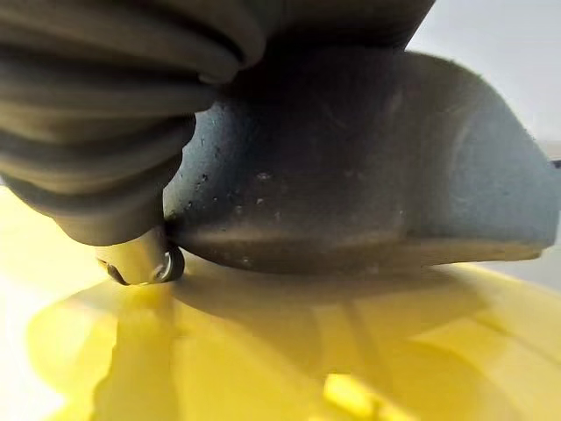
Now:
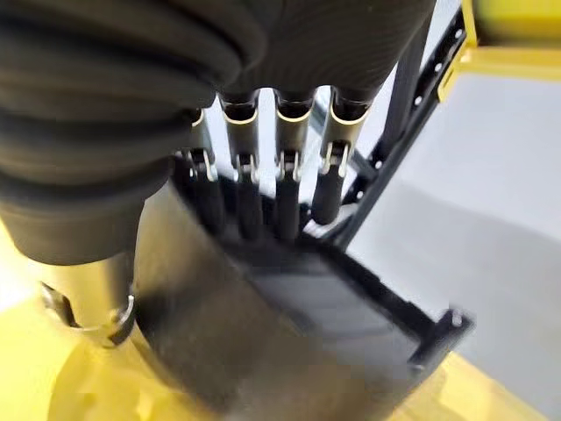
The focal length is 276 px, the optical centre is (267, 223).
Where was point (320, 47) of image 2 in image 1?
moved
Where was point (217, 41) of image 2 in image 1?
on the gripper
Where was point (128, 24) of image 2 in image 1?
on the gripper
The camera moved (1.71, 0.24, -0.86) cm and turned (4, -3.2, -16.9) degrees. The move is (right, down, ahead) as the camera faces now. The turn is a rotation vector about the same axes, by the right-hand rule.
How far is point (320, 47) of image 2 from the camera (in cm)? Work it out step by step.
In image 1: it moved, so can't triangulate
Depth by eye ≈ 6.5 cm
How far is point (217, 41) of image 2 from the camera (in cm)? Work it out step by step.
In image 1: it moves with the camera, so can't triangulate
Depth by eye ≈ 5.0 cm
